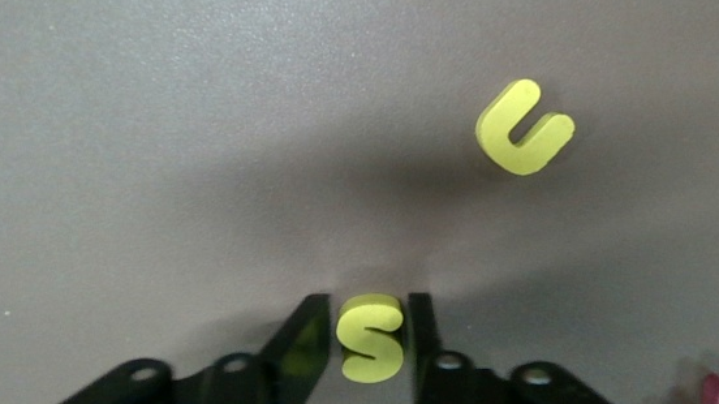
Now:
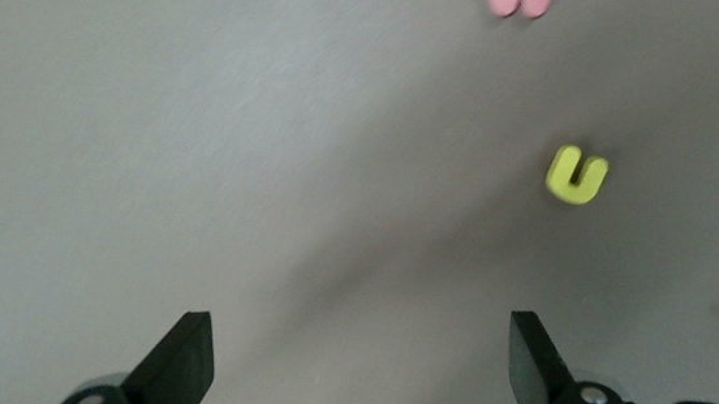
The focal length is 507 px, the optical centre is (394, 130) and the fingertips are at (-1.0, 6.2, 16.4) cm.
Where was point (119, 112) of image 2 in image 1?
out of view
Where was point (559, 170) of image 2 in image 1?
[503, 106]
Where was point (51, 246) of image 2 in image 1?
out of view
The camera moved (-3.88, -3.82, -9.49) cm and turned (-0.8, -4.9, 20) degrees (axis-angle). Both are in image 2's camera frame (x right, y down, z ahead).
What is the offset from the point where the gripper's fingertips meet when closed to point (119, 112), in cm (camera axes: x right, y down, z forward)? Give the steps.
Same point in image 1: out of view, so can't triangulate
Depth ≈ 23.7 cm
Right of the camera ≈ -13.0 cm
Down from the camera ≈ -0.9 cm
From the fingertips = (right, down, depth) - fingertips = (-13.0, -0.9, 23.7) - (-1.0, 6.2, 16.4) = (-12.0, -7.1, 7.3) cm
Between the fingers? no
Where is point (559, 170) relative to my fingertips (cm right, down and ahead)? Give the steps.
Same point in image 1: (503, 106)
Lens distortion: small
Without the rotation = (503, 106) rotated by (0.8, 4.9, -20) degrees = (532, 54)
Disparity in y = 54 - 170 = -116 px
Pixels from centre = 54 - 130 = -76 px
Depth = (focal length · move down - pixels from centre · move ahead) / disparity = (507 · (-3.82) - (-76) · (-9.49)) / (-116) = (-1936.74 - 721.24) / (-116) = -2657.98 / (-116) = 22.9 cm
Right of the camera = (x - centre x) · depth / focal length = (559 - 394) · 22.9 / 507 = 7.5 cm
Down from the camera = (y - centre y) · depth / focal length = (170 - 130) · 22.9 / 507 = 1.8 cm
From the fingertips = (right, down, depth) - fingertips = (7.5, 1.8, 22.9) - (-1.0, 6.2, 16.4) = (8.5, -4.4, 6.5) cm
Between the fingers? no
